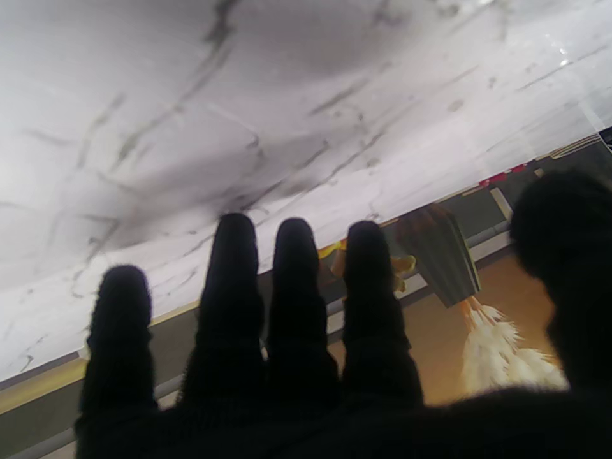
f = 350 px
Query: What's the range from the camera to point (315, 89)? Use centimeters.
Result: ~8.6 centimeters
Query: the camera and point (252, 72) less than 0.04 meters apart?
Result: No
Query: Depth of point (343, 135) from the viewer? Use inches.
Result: ~4.7 inches
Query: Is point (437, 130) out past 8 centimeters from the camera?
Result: Yes
